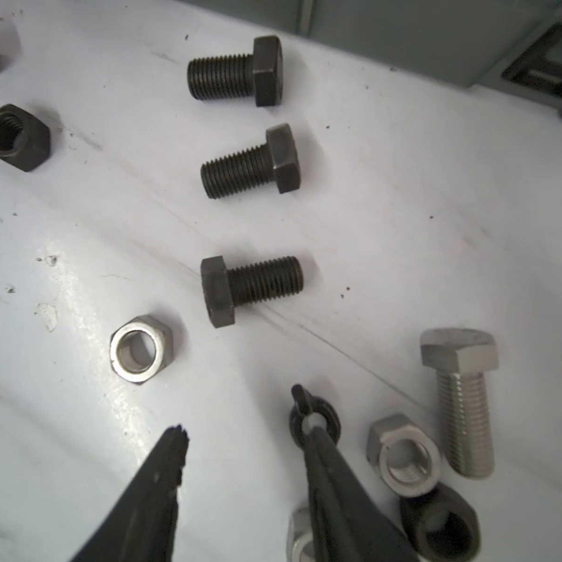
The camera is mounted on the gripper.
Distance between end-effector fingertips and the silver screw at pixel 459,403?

Close to 8.6 centimeters.

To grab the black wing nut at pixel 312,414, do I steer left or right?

right

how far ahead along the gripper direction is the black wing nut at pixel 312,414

Around 2.8 centimeters forward.

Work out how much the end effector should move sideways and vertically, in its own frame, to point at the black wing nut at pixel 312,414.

The gripper should go 3.1 centimeters right and 2.2 centimeters down.

